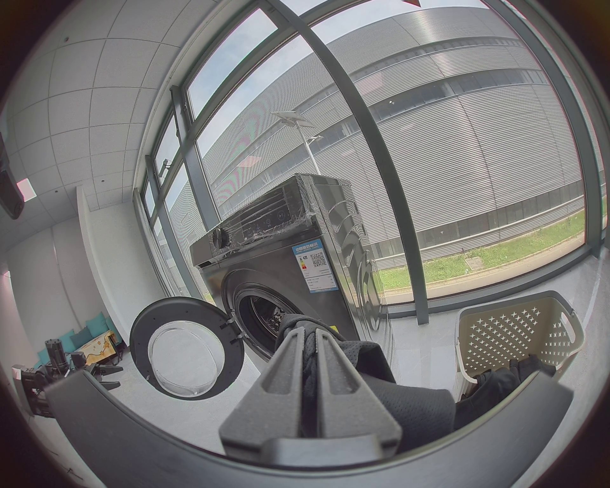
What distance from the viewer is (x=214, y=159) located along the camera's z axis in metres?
1.331

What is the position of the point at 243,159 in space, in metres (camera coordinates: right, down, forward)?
(-0.488, -0.657, 1.164)

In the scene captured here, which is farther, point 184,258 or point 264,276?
point 184,258

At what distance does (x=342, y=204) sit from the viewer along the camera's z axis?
0.453 meters

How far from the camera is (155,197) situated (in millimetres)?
2138

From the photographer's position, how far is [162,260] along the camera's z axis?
281.9 cm

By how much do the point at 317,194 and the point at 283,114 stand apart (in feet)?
3.092

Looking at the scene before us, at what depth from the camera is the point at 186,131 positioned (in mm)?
1335

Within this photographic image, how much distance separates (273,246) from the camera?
0.358 meters

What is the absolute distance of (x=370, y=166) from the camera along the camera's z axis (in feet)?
2.493

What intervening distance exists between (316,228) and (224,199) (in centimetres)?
139.8

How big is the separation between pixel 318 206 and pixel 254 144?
3.527ft

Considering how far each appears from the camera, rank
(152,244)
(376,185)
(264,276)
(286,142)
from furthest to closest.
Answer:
(152,244) > (286,142) > (376,185) > (264,276)

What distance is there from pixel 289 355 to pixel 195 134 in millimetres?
2075

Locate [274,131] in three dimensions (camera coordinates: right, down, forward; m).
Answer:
(-0.206, -0.752, 0.964)

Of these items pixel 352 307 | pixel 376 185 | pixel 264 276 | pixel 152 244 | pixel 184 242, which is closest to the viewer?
pixel 352 307

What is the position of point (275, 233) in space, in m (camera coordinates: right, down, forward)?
(-0.061, -0.021, 0.334)

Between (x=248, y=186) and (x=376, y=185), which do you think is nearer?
(x=376, y=185)

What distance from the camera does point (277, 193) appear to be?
317 mm

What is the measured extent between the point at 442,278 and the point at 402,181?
59.6cm

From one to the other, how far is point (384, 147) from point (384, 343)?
793 millimetres

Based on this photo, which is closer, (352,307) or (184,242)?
(352,307)

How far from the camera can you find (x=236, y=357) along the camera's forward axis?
1.824 feet
